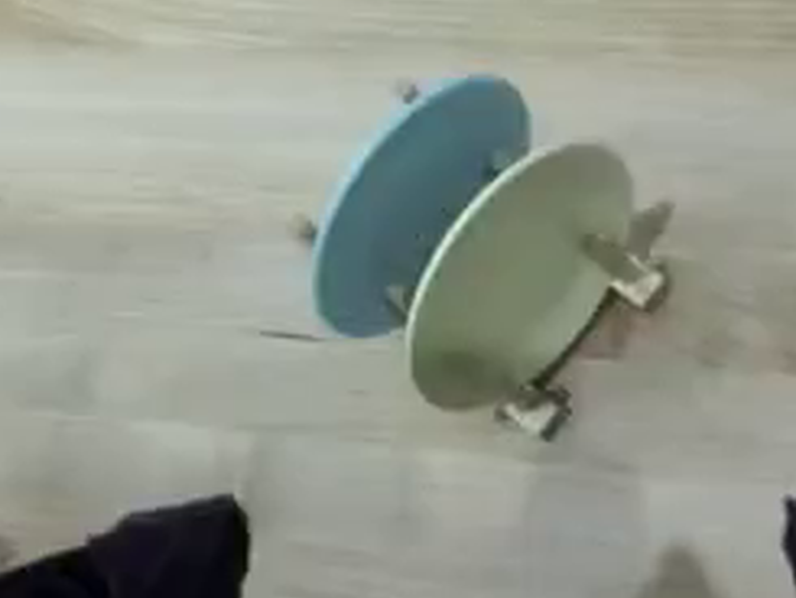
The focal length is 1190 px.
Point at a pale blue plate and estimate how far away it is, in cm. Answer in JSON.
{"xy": [414, 190], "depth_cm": 42.5}
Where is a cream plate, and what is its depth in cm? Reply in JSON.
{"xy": [518, 274], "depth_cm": 43.9}
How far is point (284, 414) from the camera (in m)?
0.528
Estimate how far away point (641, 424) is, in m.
0.489
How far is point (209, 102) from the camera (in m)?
0.563
